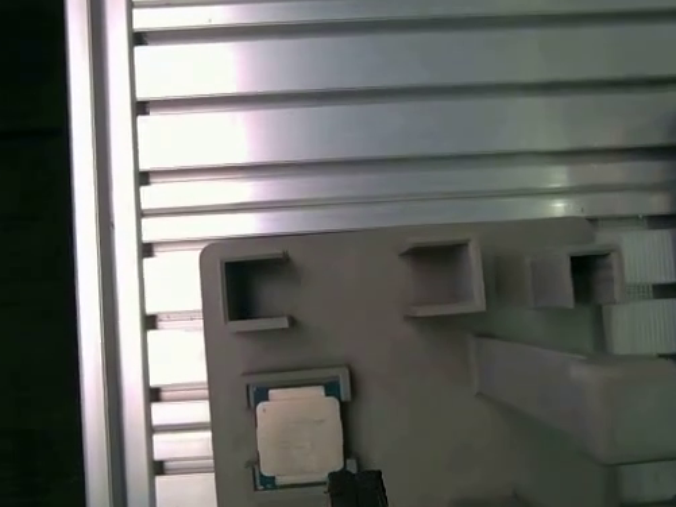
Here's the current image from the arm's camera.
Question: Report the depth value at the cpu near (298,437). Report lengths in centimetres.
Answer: 26.6 cm

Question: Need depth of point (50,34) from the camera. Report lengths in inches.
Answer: 44.1 in

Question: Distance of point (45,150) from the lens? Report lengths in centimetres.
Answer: 110.1 cm

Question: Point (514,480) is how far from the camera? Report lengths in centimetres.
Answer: 28.6 cm

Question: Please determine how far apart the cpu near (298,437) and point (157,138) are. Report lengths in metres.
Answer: 0.180 m

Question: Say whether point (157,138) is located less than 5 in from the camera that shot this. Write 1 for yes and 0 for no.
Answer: 0

